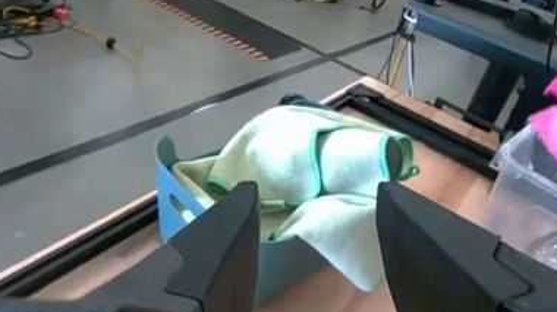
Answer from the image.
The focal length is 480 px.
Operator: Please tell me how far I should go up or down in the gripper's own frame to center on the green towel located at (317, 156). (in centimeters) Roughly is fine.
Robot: Down by 15 cm.
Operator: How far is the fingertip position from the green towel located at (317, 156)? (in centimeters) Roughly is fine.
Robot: Approximately 38 cm.
